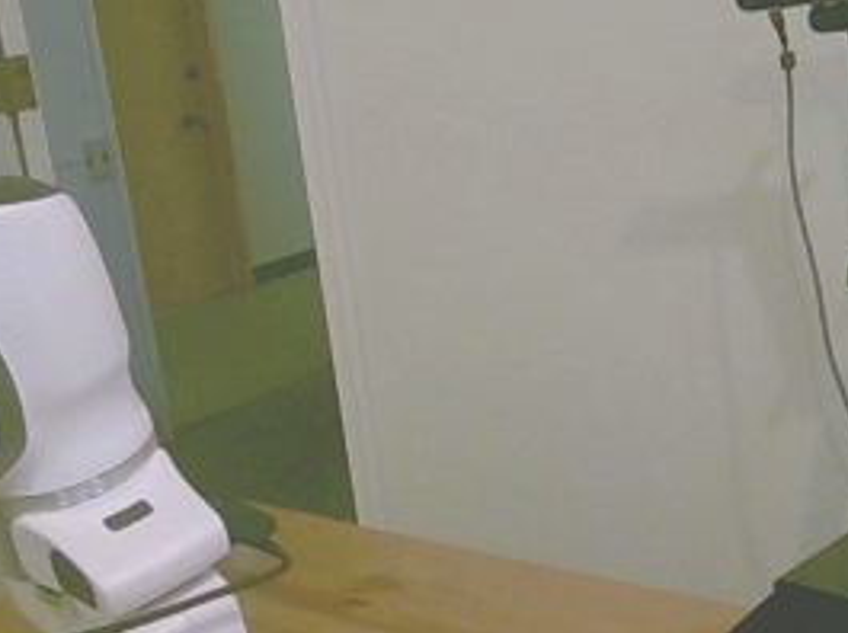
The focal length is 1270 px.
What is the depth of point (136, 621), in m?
0.54
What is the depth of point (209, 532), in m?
0.56
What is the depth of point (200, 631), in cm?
55.3
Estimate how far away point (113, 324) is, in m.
0.56
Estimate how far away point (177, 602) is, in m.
0.55
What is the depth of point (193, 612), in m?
0.55
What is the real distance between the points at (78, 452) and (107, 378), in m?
0.04
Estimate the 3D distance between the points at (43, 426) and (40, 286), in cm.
6.1
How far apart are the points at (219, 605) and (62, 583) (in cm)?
7.1
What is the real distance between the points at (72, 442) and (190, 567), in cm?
7.6
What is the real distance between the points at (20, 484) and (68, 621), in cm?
11.3
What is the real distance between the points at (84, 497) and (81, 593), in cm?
4.2
